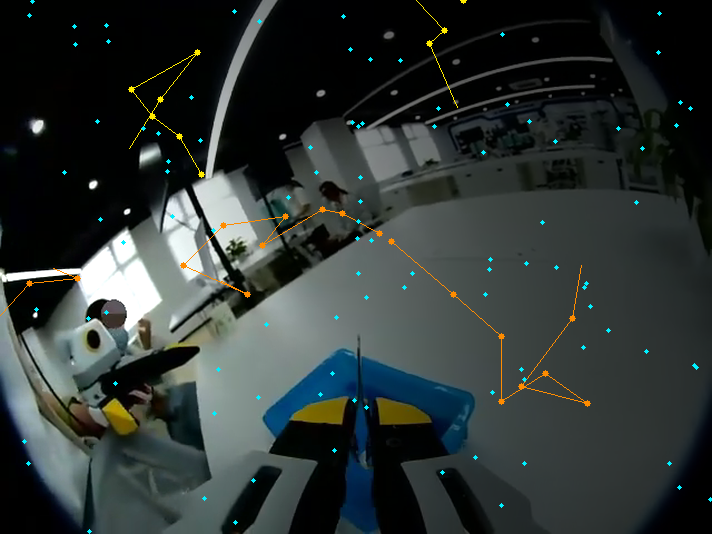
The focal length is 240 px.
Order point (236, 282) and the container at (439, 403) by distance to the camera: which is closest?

In the comparison between point (236, 282) and the container at (439, 403), the closer to the camera is the container at (439, 403).

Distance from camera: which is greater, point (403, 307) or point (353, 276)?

Comparing point (353, 276) and point (403, 307), the more distant object is point (353, 276).

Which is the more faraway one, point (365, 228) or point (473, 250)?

Of point (365, 228) and point (473, 250), the camera is farther from point (365, 228).

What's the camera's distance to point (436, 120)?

The camera is separated from point (436, 120) by 505.5 cm.

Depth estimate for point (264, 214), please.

The z-distance from the camera to point (264, 214) is 184.3 cm.

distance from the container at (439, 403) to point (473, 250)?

In the real scene, the container at (439, 403) and point (473, 250) are separated by 38.6 cm, point to point.

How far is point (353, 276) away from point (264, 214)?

The real-world distance between point (353, 276) and point (264, 214) is approximately 159.2 cm.

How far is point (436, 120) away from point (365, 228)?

From point (436, 120) to point (365, 228) it is 541.7 cm.

